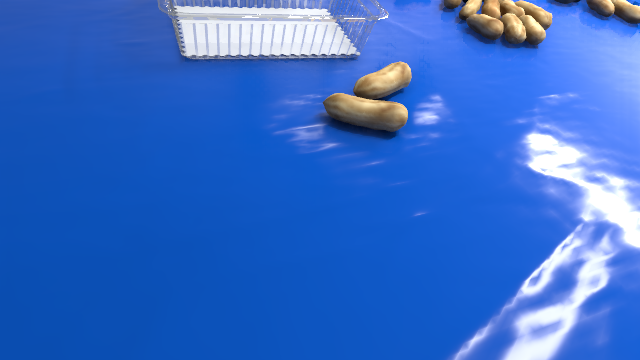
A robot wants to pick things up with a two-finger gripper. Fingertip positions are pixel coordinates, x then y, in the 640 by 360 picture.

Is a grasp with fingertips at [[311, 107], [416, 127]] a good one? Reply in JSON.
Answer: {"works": true}

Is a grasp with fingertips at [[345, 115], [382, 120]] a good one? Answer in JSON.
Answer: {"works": false, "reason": "too_narrow"}

